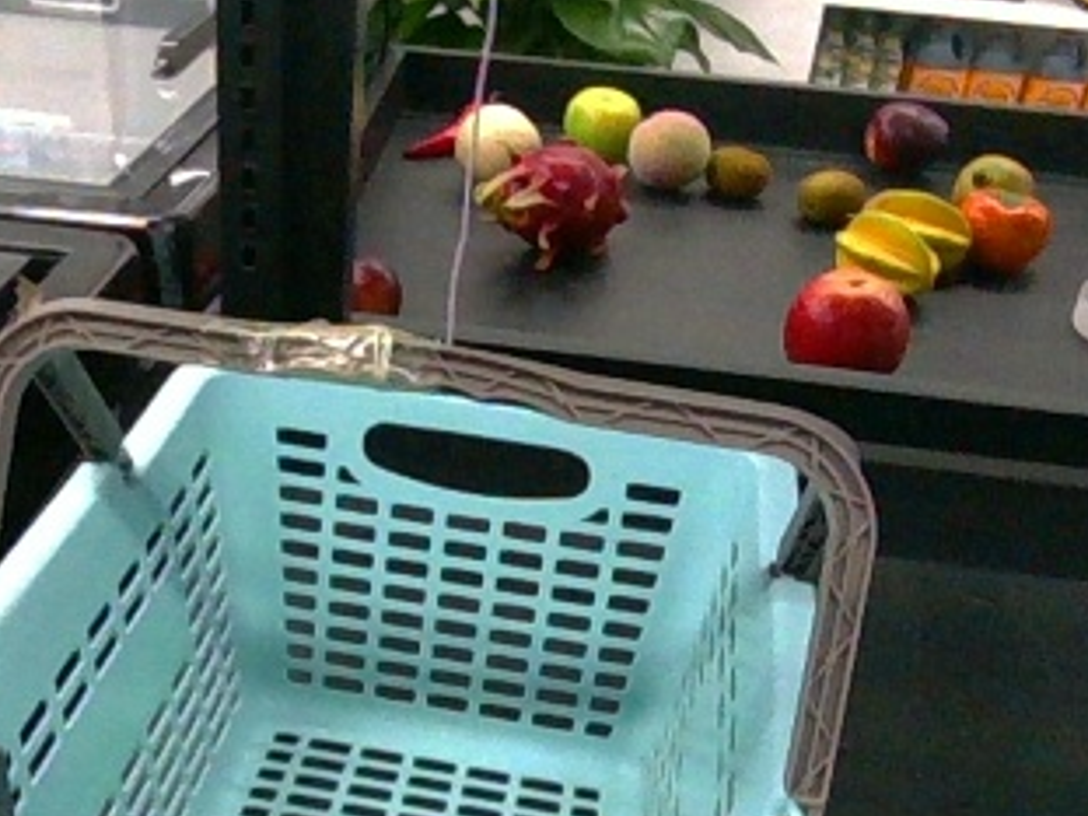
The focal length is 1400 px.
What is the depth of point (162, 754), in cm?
61.5
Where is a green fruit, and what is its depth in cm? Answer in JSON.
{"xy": [834, 194], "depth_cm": 141.9}
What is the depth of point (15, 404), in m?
0.444
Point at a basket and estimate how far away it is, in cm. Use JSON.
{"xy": [414, 709], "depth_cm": 73.2}
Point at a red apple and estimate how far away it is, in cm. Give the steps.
Pixel: (848, 316)
Edge pixels: (785, 320), (907, 320)
Size in the image = 907 − 785 = 122 px
Real size ≈ 9.4 cm
Distance = focal length × real size ÷ size in the image = 1400 × 9.4 ÷ 122 = 107.9 cm
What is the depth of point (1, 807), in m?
0.096
